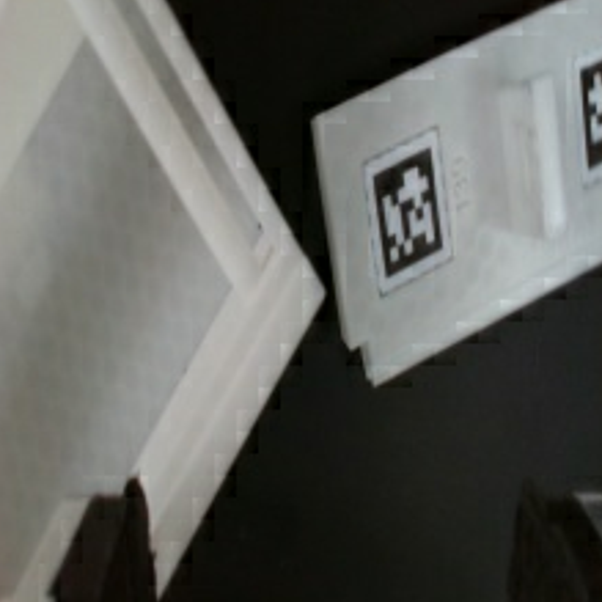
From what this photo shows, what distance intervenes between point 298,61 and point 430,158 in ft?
0.153

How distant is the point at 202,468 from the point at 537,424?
0.443ft

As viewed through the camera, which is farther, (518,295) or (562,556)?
(518,295)

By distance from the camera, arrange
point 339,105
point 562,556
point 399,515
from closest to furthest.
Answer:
point 562,556
point 339,105
point 399,515

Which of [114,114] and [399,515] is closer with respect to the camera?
[114,114]

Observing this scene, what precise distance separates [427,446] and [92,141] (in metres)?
0.130

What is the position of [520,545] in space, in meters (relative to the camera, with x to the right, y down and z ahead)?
(0.042, 0.026, 0.084)

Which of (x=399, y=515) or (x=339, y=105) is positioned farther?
(x=399, y=515)

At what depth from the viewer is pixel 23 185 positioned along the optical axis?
13.6 cm

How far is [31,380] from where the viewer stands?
0.141 metres

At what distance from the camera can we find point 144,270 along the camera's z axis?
5.62 inches

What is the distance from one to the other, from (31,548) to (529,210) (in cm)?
17.3

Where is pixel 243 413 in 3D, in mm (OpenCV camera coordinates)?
(-12, 14, 93)

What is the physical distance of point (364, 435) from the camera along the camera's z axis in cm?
15.9

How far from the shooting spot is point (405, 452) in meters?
0.161

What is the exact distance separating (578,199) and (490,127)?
0.118ft

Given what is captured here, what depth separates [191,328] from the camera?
0.479ft

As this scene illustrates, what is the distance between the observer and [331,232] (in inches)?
5.51

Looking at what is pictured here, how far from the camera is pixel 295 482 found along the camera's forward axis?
0.157 metres

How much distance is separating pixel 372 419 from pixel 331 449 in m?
0.016

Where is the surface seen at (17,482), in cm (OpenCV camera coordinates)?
(-9.2, 3.3, 14.3)

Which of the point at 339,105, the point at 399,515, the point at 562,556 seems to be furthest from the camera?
the point at 399,515

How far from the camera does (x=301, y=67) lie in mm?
143
